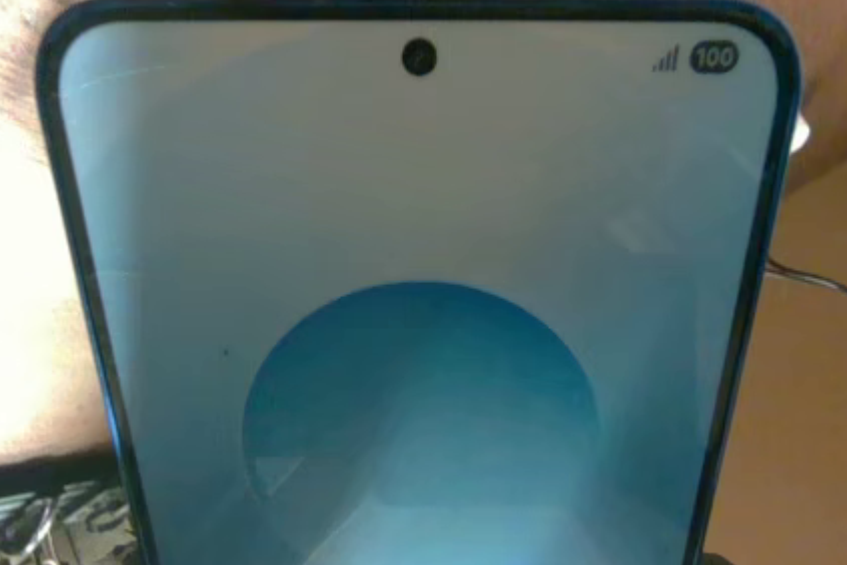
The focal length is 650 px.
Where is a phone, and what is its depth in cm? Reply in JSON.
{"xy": [421, 199], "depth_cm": 6.7}
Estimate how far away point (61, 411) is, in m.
0.379
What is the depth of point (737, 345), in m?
0.075
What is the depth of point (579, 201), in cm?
6.7
